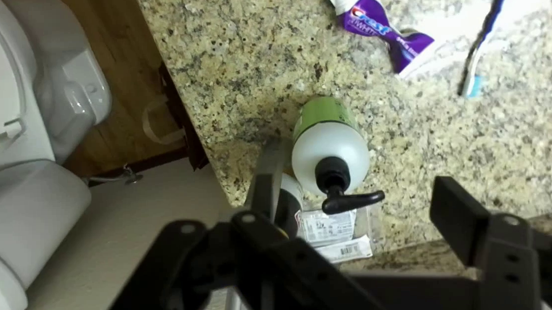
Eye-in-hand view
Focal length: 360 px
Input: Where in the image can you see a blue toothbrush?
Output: x=491, y=21
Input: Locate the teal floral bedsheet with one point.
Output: not found
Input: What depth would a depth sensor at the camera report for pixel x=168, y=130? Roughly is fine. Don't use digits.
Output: ninety-seven centimetres
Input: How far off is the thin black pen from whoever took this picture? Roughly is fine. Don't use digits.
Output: thin black pen not found
